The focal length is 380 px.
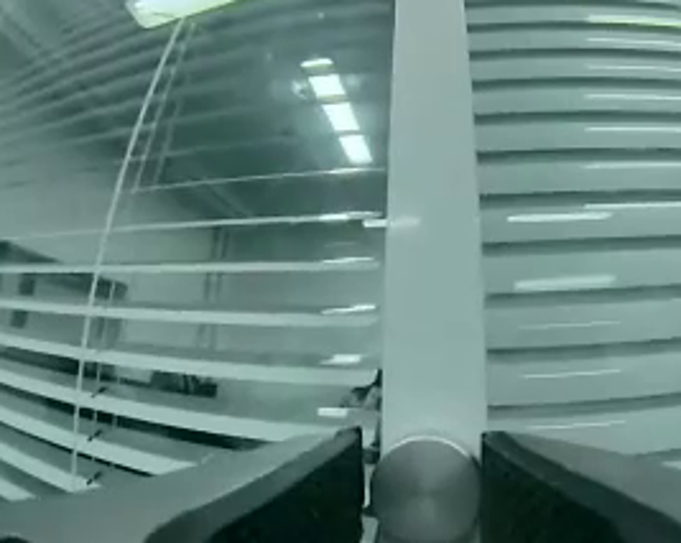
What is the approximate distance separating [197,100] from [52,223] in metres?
0.116

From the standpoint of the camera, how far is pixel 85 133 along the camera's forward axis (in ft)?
0.768

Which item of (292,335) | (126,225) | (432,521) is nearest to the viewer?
(432,521)

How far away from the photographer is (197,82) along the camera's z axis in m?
0.212

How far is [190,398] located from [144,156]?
13.6 centimetres

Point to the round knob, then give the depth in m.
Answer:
(424, 485), 0.099 m

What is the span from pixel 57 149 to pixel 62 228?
68mm

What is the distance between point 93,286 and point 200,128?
0.099 m

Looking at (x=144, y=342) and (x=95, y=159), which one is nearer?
(x=144, y=342)

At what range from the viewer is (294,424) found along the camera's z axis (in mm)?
149

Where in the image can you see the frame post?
(424, 93)

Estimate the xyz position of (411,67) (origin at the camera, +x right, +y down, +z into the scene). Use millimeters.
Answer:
(24, -73, 124)

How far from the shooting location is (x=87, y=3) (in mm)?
299

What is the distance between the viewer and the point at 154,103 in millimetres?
218

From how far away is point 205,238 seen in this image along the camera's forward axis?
0.590 feet

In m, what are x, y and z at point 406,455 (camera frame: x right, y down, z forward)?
(0.017, 0.051, 0.101)

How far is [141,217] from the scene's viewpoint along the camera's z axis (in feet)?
0.643

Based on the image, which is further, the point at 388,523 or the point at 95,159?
the point at 95,159

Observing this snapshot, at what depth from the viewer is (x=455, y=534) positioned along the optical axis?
9.6 centimetres
